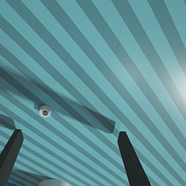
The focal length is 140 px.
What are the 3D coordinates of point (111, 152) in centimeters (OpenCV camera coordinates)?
(2.1, 7.1, 16.6)

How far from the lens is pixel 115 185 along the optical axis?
0.694 feet

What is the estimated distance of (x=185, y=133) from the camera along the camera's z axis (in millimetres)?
155

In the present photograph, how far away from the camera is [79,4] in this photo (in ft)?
0.269

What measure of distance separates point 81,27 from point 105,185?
223 millimetres

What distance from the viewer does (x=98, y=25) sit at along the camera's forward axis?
0.293 ft

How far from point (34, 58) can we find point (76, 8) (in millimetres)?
45

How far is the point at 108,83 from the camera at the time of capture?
11.4cm

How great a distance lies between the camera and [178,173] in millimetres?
200

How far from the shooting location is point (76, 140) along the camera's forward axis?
150mm

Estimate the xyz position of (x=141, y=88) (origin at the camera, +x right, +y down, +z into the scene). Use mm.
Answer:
(39, -4, 119)

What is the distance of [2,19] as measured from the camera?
0.080 m

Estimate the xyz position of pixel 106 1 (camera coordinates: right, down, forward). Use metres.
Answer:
(0.007, -0.055, 0.083)

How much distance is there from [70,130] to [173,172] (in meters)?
0.158

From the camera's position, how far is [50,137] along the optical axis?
0.475ft
